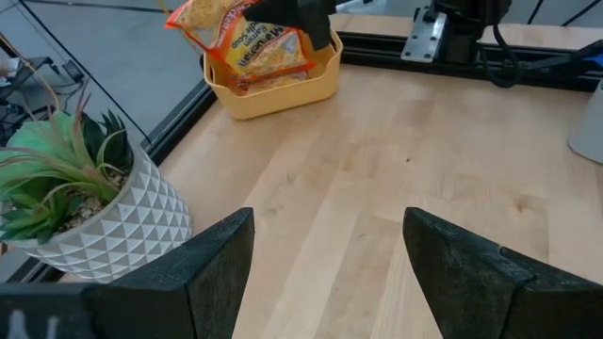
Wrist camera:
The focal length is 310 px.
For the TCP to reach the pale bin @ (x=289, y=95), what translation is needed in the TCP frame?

left: 1.3 in, up: 0.3 in and forward: 14.6 in

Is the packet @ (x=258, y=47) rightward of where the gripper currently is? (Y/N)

N

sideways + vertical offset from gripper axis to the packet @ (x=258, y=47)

left: 3.1 in and up: 3.0 in

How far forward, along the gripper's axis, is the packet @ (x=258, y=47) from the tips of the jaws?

15.1 in

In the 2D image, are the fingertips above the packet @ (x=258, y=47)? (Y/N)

N

